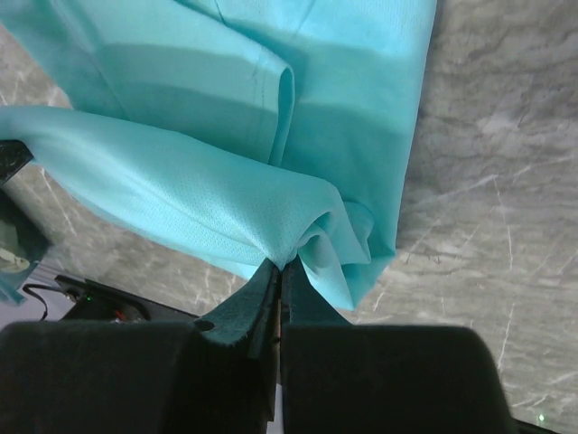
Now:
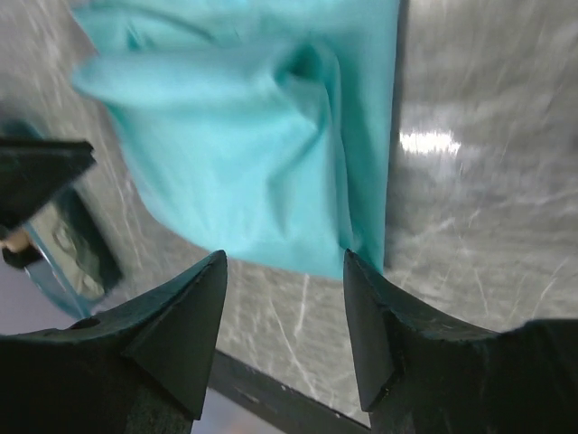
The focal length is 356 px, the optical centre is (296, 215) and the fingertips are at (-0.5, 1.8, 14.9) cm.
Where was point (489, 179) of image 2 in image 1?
[553, 130]
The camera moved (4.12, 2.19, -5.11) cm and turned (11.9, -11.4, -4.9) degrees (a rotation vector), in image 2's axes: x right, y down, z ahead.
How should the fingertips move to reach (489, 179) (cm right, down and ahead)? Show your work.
Same point in image 1: (553, 130)
Lens distortion: small
Corrected for the turn = (553, 130) rotated by (-11.9, 11.4, 4.9) degrees = (677, 226)
Shift in x = 677 - 489 = 188 px
Pixels from centre = 677 - 296 = 381 px
Depth = (focal length × move right - pixels from centre × move ahead) / shift = (356 × 4.12 - 381 × (-5.11)) / 188 = (1466.72 - (-1946.91)) / 188 = 3413.63 / 188 = 18.2 cm
Right of the camera = (x - centre x) × depth / focal length = (489 - 296) × 18.2 / 356 = 9.9 cm
Down from the camera = (y - centre y) × depth / focal length = (179 - 215) × 18.2 / 356 = -1.8 cm
From the fingertips = (right, down, depth) - fingertips = (9.9, -1.8, 18.2) - (-0.5, 1.8, 14.9) = (10.4, -3.6, 3.3) cm
Would closing now pinch that exact spot? no
